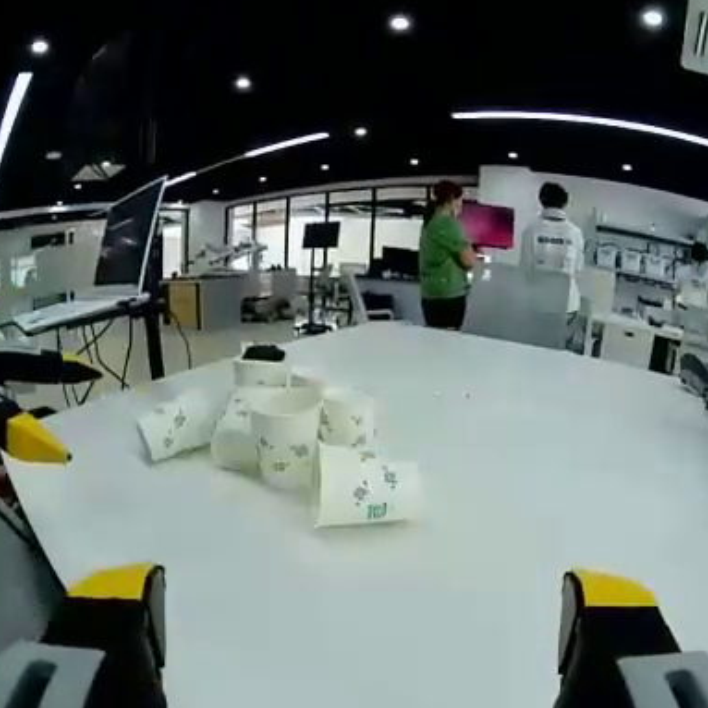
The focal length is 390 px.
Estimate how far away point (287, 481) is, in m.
0.361
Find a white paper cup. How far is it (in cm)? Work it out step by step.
Location: (348, 411)
Edge pixels: (321, 415), (373, 420)
Apparent span = √((373 − 321)² + (420 − 415)²) = 52 px
True span ≈ 5.0 cm
Depth = focal length × true span ÷ apparent span = 390 × 5.0 ÷ 52 = 37.5 cm
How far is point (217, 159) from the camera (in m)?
4.390
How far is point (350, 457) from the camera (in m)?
0.300
